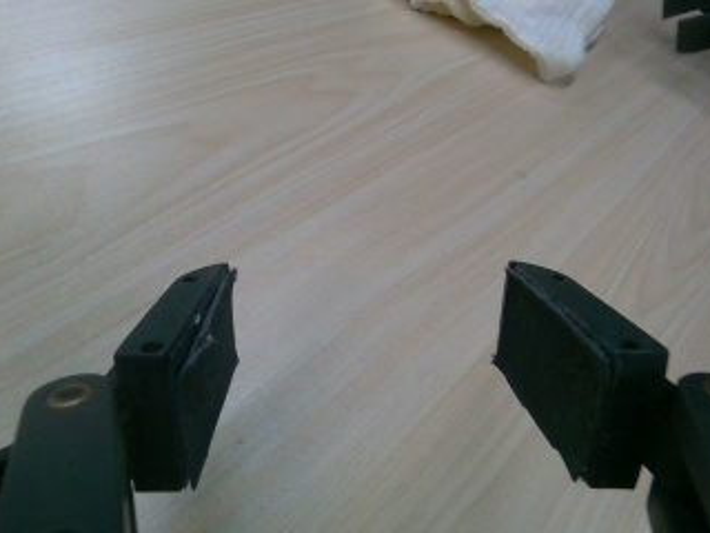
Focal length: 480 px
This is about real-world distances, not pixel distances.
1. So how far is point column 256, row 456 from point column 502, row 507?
7.7 centimetres
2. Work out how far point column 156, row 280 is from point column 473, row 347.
11.4 centimetres
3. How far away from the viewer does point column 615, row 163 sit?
28.0 centimetres
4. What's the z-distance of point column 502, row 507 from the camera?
14.9 centimetres
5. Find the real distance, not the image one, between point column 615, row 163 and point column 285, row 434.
24.3 centimetres
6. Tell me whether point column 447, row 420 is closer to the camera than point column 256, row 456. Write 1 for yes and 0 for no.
0
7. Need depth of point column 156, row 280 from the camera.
15.5 centimetres
